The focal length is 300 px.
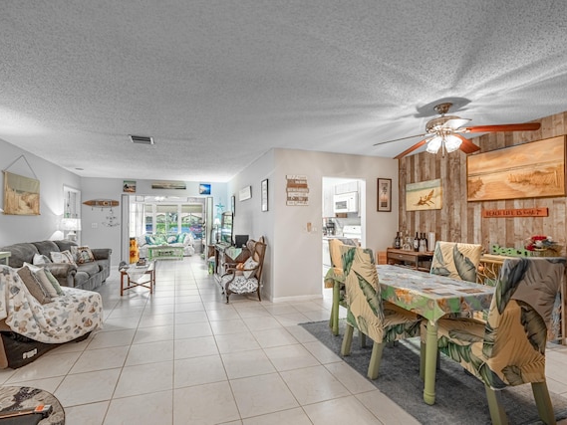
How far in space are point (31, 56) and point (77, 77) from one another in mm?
320

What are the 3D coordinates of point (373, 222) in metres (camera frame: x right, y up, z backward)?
(1.58, -0.18, -5.23)

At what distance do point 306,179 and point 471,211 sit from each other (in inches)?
93.9

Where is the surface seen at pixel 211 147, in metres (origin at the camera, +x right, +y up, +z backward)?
(-1.13, 1.02, -4.65)

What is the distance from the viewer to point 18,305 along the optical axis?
255cm

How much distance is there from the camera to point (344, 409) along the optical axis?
6.56ft

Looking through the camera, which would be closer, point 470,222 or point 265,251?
point 470,222

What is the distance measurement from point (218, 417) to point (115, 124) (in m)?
3.30

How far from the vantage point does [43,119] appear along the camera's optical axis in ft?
11.0

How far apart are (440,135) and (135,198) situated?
10.7m

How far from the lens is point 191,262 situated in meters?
9.24

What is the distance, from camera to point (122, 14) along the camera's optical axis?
1641mm

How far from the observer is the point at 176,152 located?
4.99 m

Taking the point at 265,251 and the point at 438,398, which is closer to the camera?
the point at 438,398

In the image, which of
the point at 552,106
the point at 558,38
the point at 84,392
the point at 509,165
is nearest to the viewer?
the point at 558,38

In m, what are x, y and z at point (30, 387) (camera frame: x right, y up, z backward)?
(-1.88, -1.30, -2.19)

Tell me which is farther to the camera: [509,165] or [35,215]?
[35,215]

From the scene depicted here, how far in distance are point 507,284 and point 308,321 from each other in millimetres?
2494

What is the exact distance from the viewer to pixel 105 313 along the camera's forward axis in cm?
406

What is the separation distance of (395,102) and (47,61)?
9.37 feet

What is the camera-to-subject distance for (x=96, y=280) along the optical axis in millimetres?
5231

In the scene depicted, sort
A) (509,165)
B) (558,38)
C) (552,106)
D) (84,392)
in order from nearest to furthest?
(558,38) < (84,392) < (552,106) < (509,165)

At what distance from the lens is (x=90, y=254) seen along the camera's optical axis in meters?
5.77
